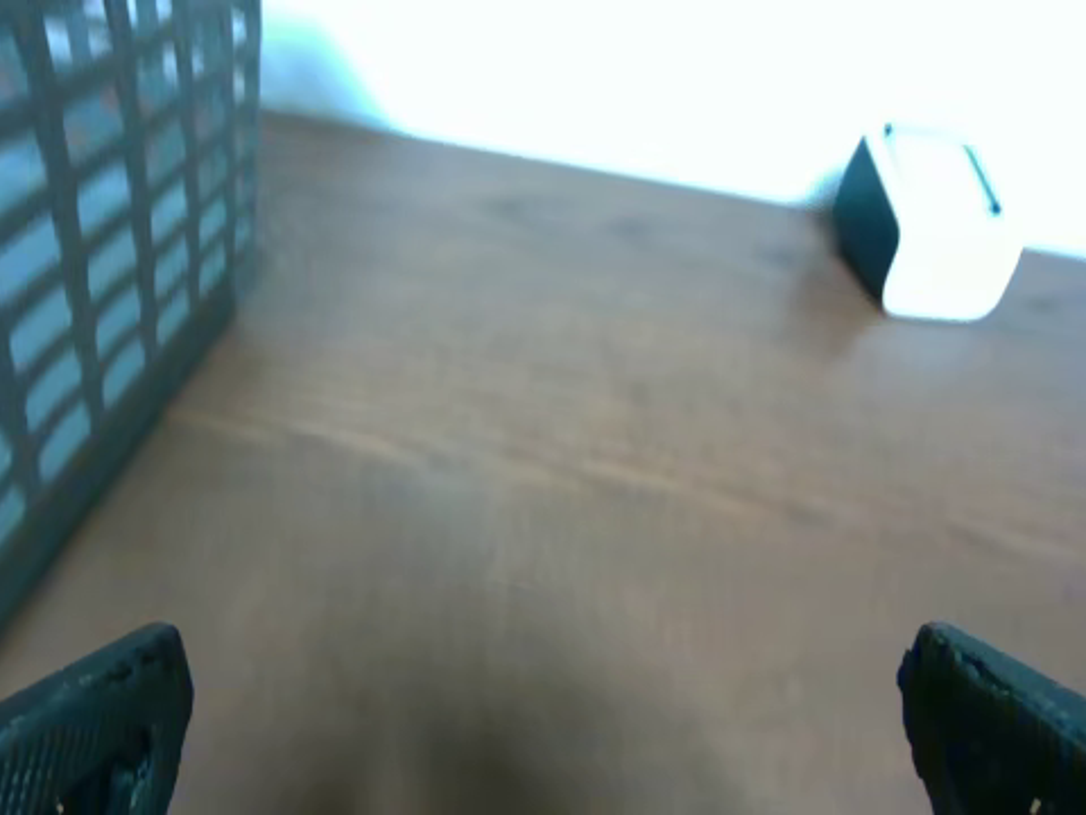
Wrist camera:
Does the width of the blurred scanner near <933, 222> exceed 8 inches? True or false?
false

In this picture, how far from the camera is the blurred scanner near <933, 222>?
Roughly 45.0 centimetres from the viewpoint.

